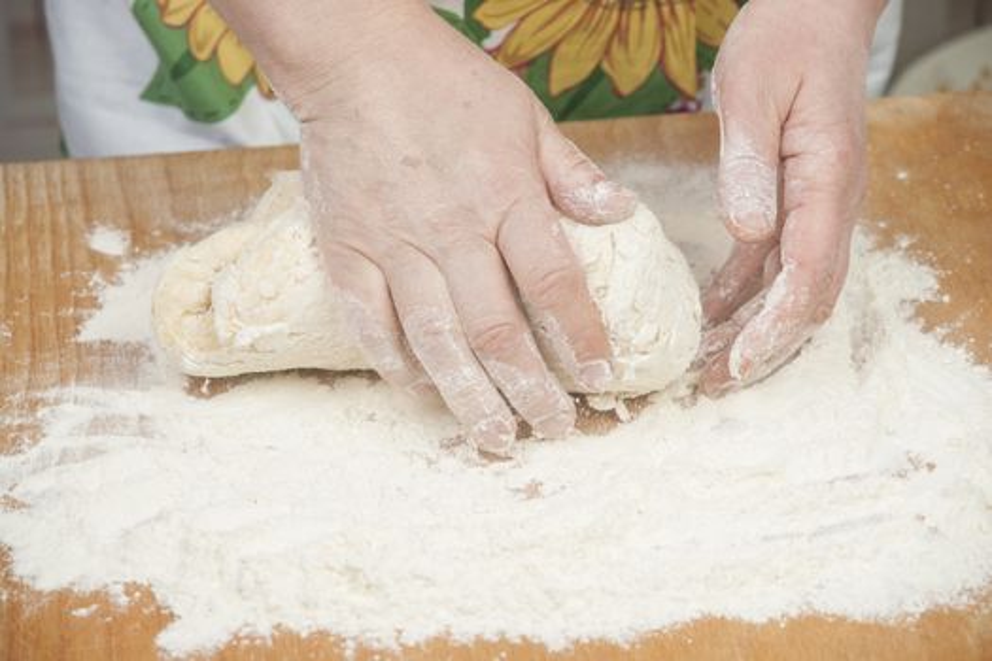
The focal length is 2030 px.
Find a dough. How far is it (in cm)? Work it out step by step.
Location: (305, 323)
Endpoints: (157, 293), (698, 301)
Apparent size = sqrt((698 - 157)^2 + (301 - 293)^2) = 541 px
True size ≈ 24.0 cm
Depth = focal length * true size / apparent size = 2030 * 24.0 / 541 = 90.1 cm
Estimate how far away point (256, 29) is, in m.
0.89
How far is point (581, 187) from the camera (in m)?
0.88
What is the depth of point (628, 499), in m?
0.86
